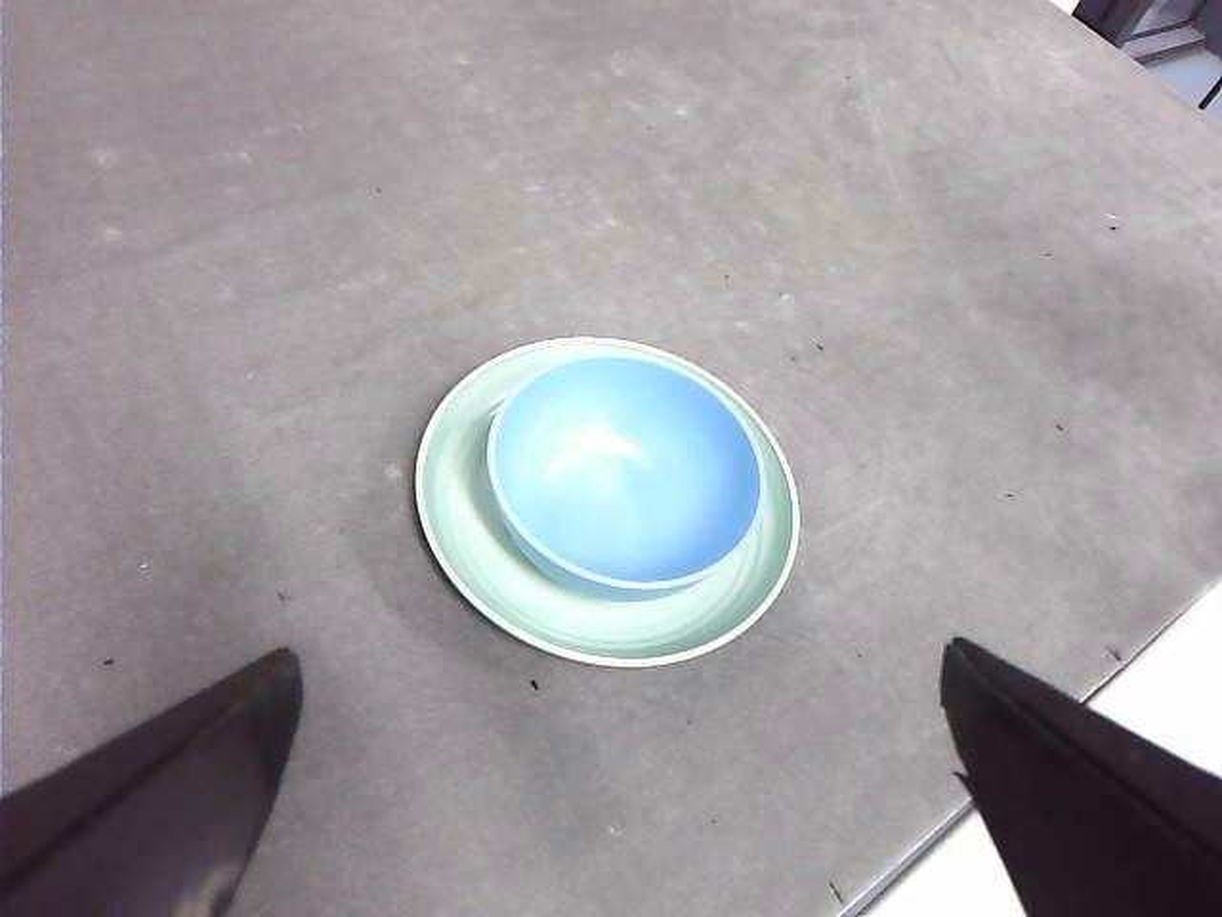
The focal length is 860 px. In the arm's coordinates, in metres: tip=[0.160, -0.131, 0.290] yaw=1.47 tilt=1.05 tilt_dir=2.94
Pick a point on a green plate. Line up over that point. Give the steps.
Green plate: pixel (575, 625)
Spot straight below the gripper: below the picture
Gap right in the picture ≈ 0.019 m
Gap up in the picture ≈ 0.148 m
Picture right, in the arm's axes = (cos(yaw), sin(yaw)) = (cos(1.47), sin(1.47)) = (0.101, 0.995)
Picture up, in the arm's axes = (-sin(yaw), cos(yaw)) = (-0.995, 0.101)
Move = gap right × picture right + gap up × picture up = 0.019 × (0.101, 0.995) + 0.148 × (-0.995, 0.101) = (-0.145, 0.034) m
New position = tip + move = (0.160, -0.131) + (-0.145, 0.034) = (0.015, -0.097) m
Distance to move = √((-0.145)² + 0.034²) = 0.149 m
Lined up before moving (within 0.02 m)? 0.149 ≥ 0.02, so no
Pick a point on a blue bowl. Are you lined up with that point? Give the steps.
Blue bowl: pixel (621, 463)
Spot straight below the gripper: below the picture
Gap right in the picture ≈ 0.041 m
Gap up in the picture ≈ 0.244 m
Picture right, in the arm's axes = (cos(yaw), sin(yaw)) = (cos(1.47), sin(1.47)) = (0.101, 0.995)
Picture up, in the arm's axes = (-sin(yaw), cos(yaw)) = (-0.995, 0.101)
Move = gap right × picture right + gap up × picture up = 0.041 × (0.101, 0.995) + 0.244 × (-0.995, 0.101) = (-0.239, 0.065) m
New position = tip + move = (0.160, -0.131) + (-0.239, 0.065) = (-0.079, -0.066) m
Distance to move = √((-0.239)² + 0.065²) = 0.248 m
Lined up (within 0.02 m)? 0.248 ≥ 0.02, so no
